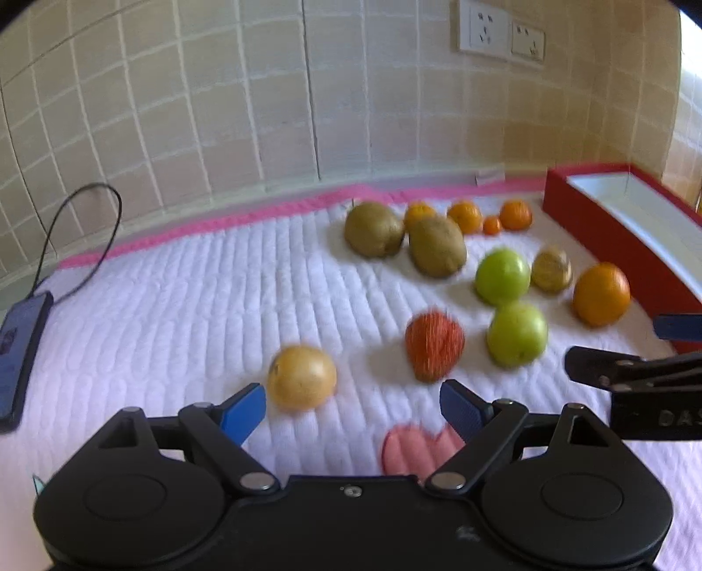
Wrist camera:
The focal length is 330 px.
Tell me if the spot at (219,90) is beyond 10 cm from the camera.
Yes
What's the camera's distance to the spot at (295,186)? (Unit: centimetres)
It's about 41.6 cm away.
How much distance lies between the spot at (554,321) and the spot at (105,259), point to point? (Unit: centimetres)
48.3 cm or so.
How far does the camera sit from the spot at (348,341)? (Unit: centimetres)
It's roughly 24.0 cm from the lens.
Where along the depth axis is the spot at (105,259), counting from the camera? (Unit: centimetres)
It's roughly 30.9 cm from the lens.
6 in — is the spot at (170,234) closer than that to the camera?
No
